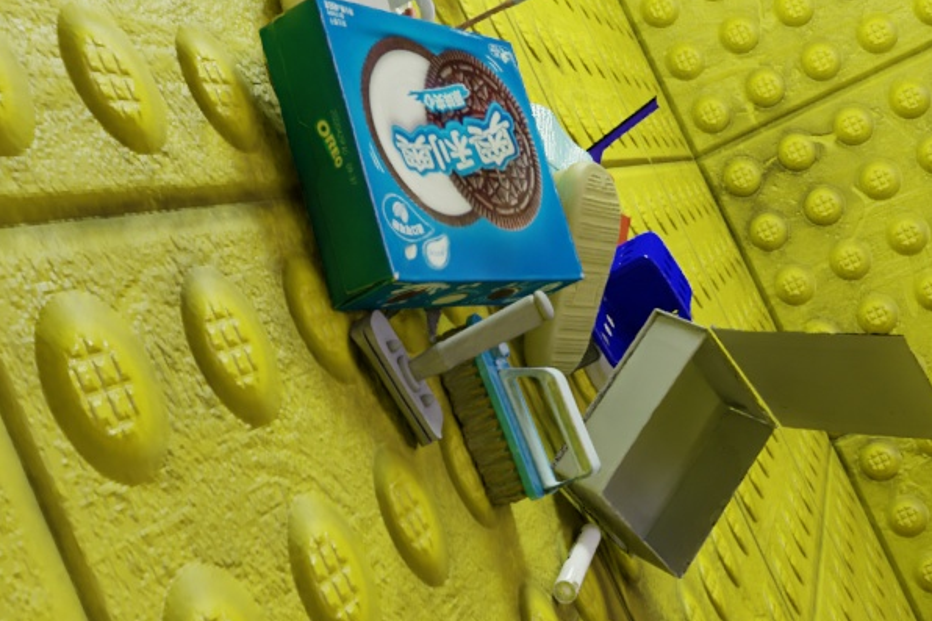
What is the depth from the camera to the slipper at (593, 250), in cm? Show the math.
Edge pixels: (596, 163), (554, 368)
Real size across the view ≈ 17.9 cm
Size in pixels = sqrt((596 - 554)^2 + (368 - 163)^2) = 209 px
Focal length ≈ 1430 px
Distance from the camera = focal length * real size / size in pixels = 1430 * 17.9 / 209 = 122.5 cm
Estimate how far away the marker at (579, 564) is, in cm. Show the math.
Edge pixels: (592, 523), (559, 605)
Real size across the view ≈ 6.6 cm
Size in pixels = sqrt((592 - 559)^2 + (605 - 523)^2) = 88 px
Distance from the camera = focal length * real size / size in pixels = 1430 * 6.6 / 88 = 107.2 cm
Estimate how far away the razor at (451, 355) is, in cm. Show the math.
Edge pixels: (389, 396), (548, 295)
Real size across the view ≈ 11.6 cm
Size in pixels = sqrt((548 - 389)^2 + (396 - 295)^2) = 188 px
Distance from the camera = focal length * real size / size in pixels = 1430 * 11.6 / 188 = 88.2 cm
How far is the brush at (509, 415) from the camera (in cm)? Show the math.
Edge pixels: (491, 348), (551, 494)
Real size across the view ≈ 11.0 cm
Size in pixels = sqrt((551 - 491)^2 + (494 - 348)^2) = 158 px
Distance from the camera = focal length * real size / size in pixels = 1430 * 11.0 / 158 = 99.6 cm
